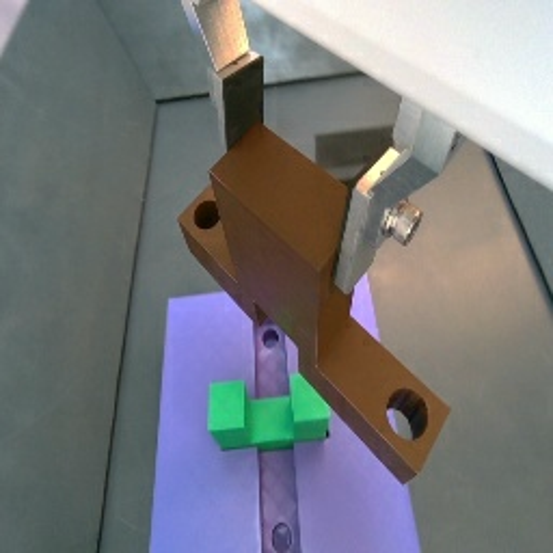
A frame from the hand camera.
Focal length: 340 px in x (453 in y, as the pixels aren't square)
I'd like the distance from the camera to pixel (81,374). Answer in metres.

I'd estimate 0.379 m.

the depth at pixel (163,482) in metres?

0.314 m or so.

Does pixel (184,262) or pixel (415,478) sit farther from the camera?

Pixel (184,262) is farther.

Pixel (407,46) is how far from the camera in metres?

Approximately 0.065 m.

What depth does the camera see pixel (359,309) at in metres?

The camera is 0.369 m from pixel (359,309).

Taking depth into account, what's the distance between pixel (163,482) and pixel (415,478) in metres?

My estimate is 0.253 m.

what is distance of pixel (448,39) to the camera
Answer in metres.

About 0.061 m from the camera.

